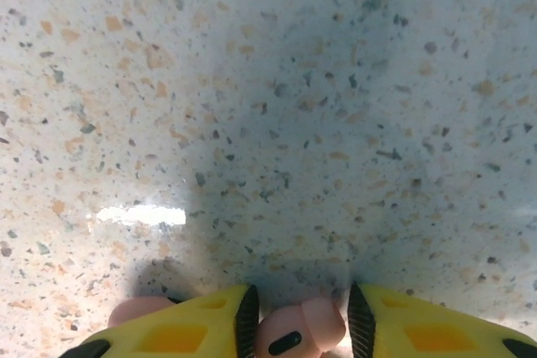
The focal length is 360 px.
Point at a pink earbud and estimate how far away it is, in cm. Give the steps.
Pixel: (294, 337)
Edge pixels: (256, 335), (338, 342)
Span in the image = √((338 - 256)² + (342 - 335)²) = 82 px
Real span ≈ 2.0 cm
Depth = focal length · real span / span in the image = 360 · 2.0 / 82 = 8.8 cm
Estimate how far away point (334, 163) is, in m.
0.08
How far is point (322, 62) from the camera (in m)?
0.07
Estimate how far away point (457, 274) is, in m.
0.09
